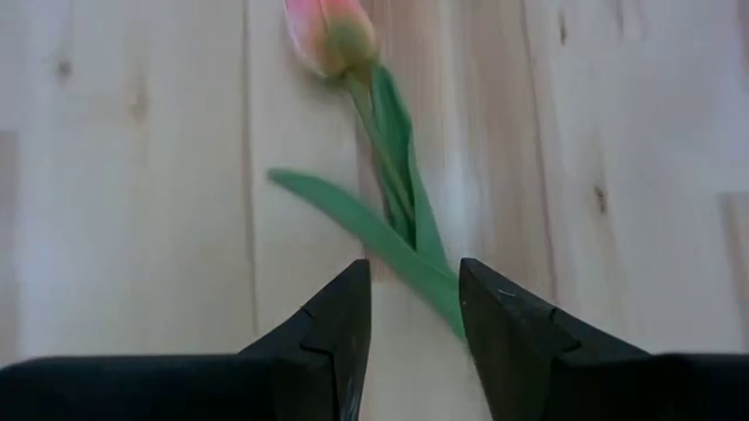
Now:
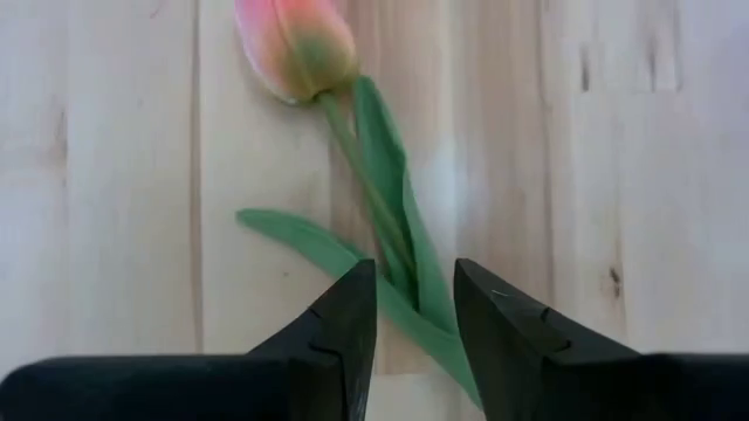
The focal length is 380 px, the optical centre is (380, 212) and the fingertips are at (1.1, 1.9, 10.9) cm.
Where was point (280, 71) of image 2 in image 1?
[316, 49]
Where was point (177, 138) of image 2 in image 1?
[232, 107]
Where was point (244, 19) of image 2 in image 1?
[291, 4]
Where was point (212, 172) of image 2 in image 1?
[260, 138]
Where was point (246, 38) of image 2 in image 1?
[291, 20]
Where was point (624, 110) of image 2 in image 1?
[598, 58]
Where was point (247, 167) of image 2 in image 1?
[285, 134]
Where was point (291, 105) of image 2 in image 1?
[323, 79]
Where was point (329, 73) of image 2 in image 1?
[355, 54]
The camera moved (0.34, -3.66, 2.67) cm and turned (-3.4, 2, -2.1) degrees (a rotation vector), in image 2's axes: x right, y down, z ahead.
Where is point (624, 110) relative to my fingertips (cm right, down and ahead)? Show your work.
Same point in image 1: (598, 58)
Lens distortion: small
Without the rotation = (598, 58) rotated by (3.4, -2, 2.1) degrees = (592, 42)
Disparity in y = 42 - 110 = -68 px
Pixels from centre = 42 - 212 = -170 px
Depth = (focal length × move down - pixels from centre × move ahead) / disparity = (380 × (-3.66) - (-170) × 2.67) / (-68) = (-1390.8 - (-453.9)) / (-68) = -936.9 / (-68) = 13.8 cm
Right of the camera ≈ 9.0 cm
Down from the camera ≈ -3.8 cm
Offset = (right, down, depth) - fingertips = (9.0, -3.8, 13.8) - (1.1, 1.9, 10.9) = (7.9, -5.7, 2.9) cm
If I closed now, would that point be between the fingertips? no
